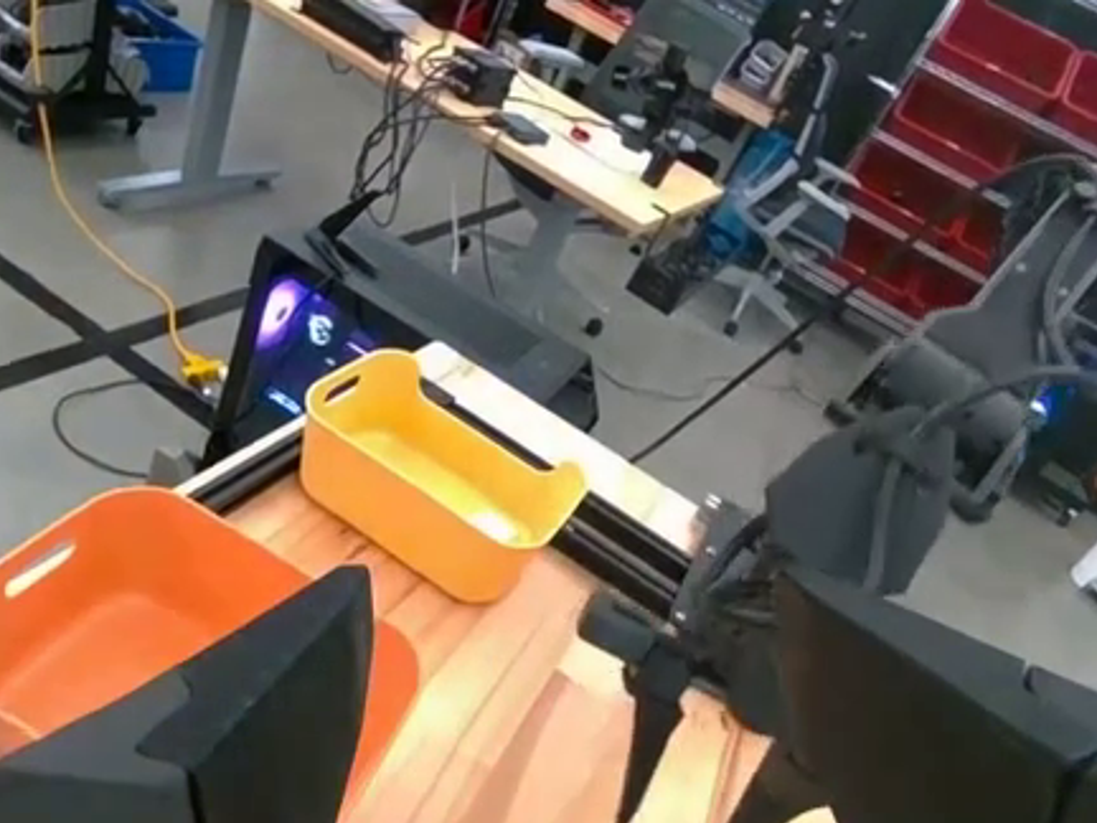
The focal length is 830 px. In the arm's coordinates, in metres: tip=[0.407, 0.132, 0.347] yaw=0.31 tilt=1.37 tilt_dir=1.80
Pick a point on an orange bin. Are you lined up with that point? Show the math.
Orange bin: at (138, 580)
Spot straight below the gripper: below the image
Error right in the image ≈ -0.116 m
Error up in the image ≈ 0.286 m
Image right, in the arm's axes = (cos(yaw), sin(yaw)) = (cos(0.31), sin(0.31)) = (0.952, 0.305)
Image up, in the arm's axes = (-sin(yaw), cos(yaw)) = (-0.305, 0.952)
Move = error right · image right + error up · image up = -0.116 · (0.952, 0.305) + 0.286 · (-0.305, 0.952) = (-0.198, 0.237) m
Target = tip + move = (0.407, 0.132) + (-0.198, 0.237) = (0.209, 0.369) m
Distance to move = √((-0.198)² + 0.237²) = 0.309 m
Lined up (within 0.02 m)? 0.309 ≥ 0.02, so no
